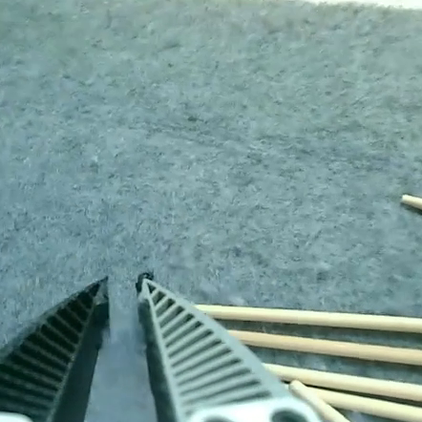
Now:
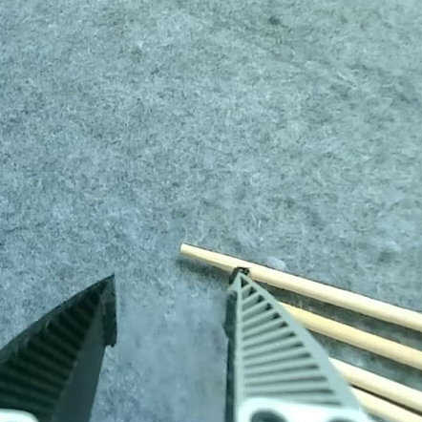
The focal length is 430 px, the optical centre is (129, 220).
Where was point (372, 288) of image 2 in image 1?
[318, 303]
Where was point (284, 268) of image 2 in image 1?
[245, 303]
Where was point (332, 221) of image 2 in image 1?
[273, 257]
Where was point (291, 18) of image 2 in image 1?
[205, 114]
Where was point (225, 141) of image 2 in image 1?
[176, 216]
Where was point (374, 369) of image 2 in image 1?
[336, 369]
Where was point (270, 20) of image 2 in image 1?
[189, 119]
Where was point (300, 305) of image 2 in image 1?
[264, 330]
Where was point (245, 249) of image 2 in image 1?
[211, 296]
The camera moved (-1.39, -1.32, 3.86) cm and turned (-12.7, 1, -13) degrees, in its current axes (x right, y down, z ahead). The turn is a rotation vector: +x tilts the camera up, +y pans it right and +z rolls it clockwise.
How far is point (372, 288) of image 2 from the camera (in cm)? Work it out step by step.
Same point in image 1: (318, 303)
Lens distortion: small
Corrected for the turn = (318, 303) rotated by (12.7, -1, 13) degrees = (292, 245)
Disparity in x = 292 − 372 = -80 px
Pixels from centre = 292 − 129 = 163 px
Depth = (focal length × move right − pixels from centre × move ahead) ÷ disparity = (430 × (-1.39) − 163 × 3.86) ÷ (-80) = (-597.7 − 629.18) ÷ (-80) = -1226.88 ÷ (-80) = 15.3 cm
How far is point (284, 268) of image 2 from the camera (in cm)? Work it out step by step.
Same point in image 1: (245, 303)
Lens distortion: small
Corrected for the turn = (245, 303) rotated by (12.7, -1, 13) degrees = (224, 230)
Disparity in x = 224 − 284 = -60 px
Pixels from centre = 224 − 129 = 95 px
Depth = (focal length × move right − pixels from centre × move ahead) ÷ disparity = (430 × (-1.39) − 95 × 3.86) ÷ (-60) = (-597.7 − 366.7) ÷ (-60) = -964.4 ÷ (-60) = 16.1 cm
